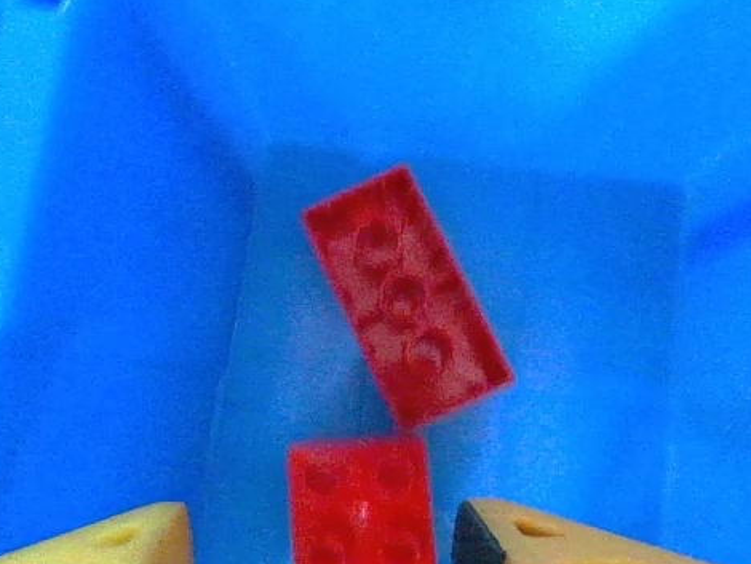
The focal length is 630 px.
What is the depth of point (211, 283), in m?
0.163
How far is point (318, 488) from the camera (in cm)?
14.1
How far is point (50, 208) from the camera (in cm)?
9.1
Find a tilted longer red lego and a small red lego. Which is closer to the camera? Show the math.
Tilted longer red lego: at (406, 296), depth ≈ 16.7 cm
Small red lego: at (361, 515), depth ≈ 13.9 cm
Compare the depths: 13.9 < 16.7
Answer: small red lego
